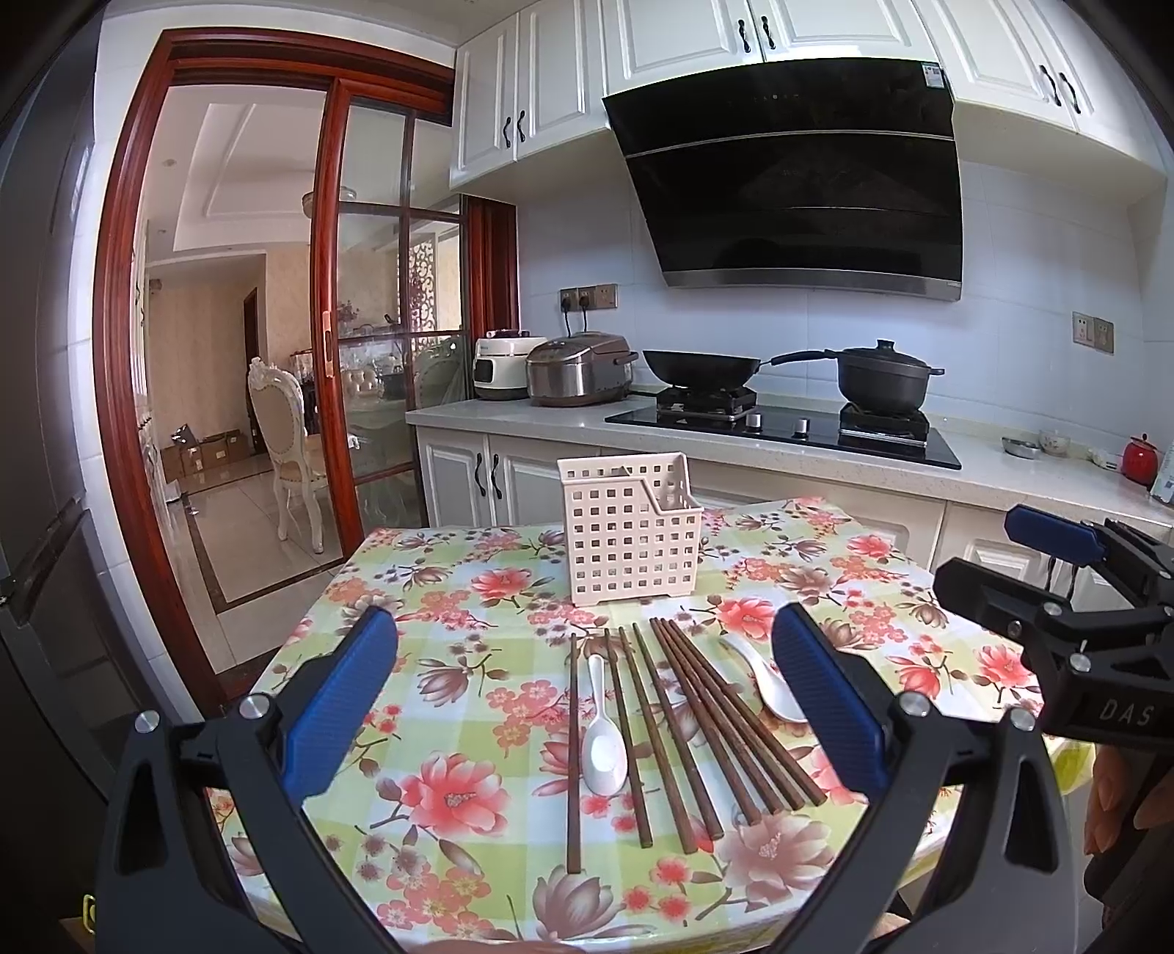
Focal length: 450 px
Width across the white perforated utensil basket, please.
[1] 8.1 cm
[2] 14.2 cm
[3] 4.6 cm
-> [2] 14.2 cm
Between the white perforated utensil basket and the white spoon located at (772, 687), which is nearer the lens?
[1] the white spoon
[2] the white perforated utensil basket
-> [1] the white spoon
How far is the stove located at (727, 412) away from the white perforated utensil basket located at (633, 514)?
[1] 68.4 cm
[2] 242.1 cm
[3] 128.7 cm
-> [1] 68.4 cm
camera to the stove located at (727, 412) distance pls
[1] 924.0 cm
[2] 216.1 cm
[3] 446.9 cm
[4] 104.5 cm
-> [4] 104.5 cm
